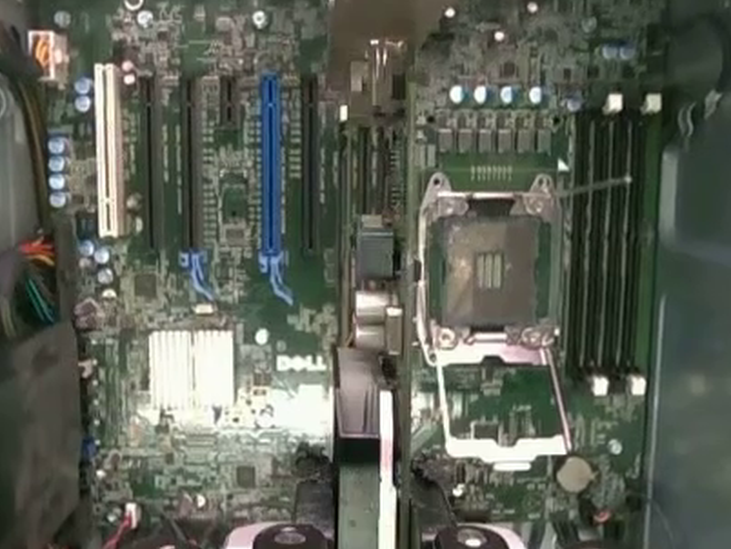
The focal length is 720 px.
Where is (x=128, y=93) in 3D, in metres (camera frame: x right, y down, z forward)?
(-0.121, -0.092, 0.357)

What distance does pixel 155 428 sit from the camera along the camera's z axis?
38.4 cm

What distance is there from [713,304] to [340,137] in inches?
7.68

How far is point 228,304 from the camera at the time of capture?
37.7 centimetres

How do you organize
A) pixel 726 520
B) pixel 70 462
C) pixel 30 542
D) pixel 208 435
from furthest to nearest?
pixel 208 435, pixel 70 462, pixel 726 520, pixel 30 542

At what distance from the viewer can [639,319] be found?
39.6 cm

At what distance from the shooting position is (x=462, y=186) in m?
0.379

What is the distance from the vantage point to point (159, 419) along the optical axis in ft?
1.257

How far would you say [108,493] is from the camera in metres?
0.388

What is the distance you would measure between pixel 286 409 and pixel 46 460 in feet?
0.406

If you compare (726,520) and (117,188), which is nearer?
(726,520)

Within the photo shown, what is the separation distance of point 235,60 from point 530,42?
152 mm

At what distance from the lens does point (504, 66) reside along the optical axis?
1.218ft

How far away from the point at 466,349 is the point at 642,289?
10.2 centimetres

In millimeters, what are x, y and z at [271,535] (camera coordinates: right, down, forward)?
(-14, 39, 108)

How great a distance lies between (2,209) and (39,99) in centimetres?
6.3

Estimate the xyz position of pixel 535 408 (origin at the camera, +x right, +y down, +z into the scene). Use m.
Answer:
(0.093, 0.073, 0.399)

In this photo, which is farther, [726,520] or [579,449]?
[579,449]

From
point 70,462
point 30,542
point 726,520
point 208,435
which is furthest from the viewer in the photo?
point 208,435

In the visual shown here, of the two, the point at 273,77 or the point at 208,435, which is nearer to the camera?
the point at 273,77

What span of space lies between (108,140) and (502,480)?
0.910 ft

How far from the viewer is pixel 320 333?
0.383 m

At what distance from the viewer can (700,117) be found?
1.153ft
